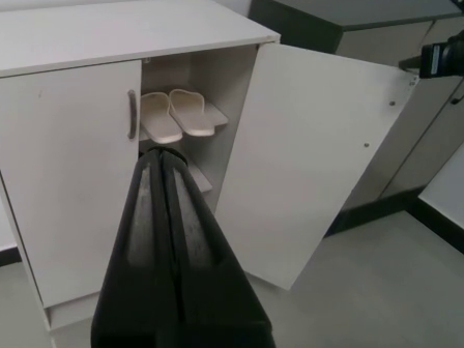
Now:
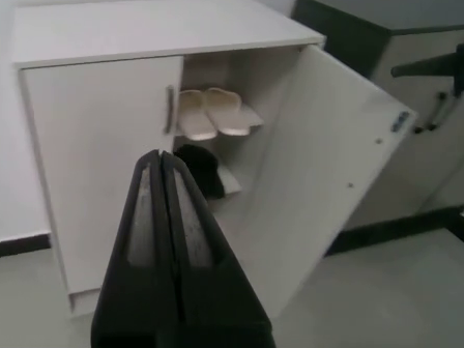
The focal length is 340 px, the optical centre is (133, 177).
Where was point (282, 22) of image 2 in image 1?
[241, 21]
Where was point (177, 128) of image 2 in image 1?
[142, 133]
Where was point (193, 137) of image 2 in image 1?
[159, 140]
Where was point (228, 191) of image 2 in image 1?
[201, 190]
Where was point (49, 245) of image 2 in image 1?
[19, 259]
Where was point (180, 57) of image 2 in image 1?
[140, 61]
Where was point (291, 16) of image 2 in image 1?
[248, 15]
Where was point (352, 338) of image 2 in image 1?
[327, 324]
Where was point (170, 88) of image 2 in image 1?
[131, 93]
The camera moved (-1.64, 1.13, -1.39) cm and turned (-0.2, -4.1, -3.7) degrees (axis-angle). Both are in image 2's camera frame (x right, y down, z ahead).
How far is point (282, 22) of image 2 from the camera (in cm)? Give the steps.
In image 1: (241, 21)
Lens distortion: small
With the camera's turn undone = (241, 21) rotated by (0.2, 4.1, 3.7) degrees = (279, 24)
Shift in x = 279 - 282 = -3 px, too small to triangulate
Depth ≈ 66.7 cm
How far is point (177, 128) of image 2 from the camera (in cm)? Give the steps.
In image 1: (142, 133)
Lens distortion: small
With the camera's turn undone = (142, 133) rotated by (0.2, 4.1, 3.7) degrees = (169, 133)
Shift in x = 169 - 177 = -8 px, too small to triangulate
Depth ≈ 78.4 cm
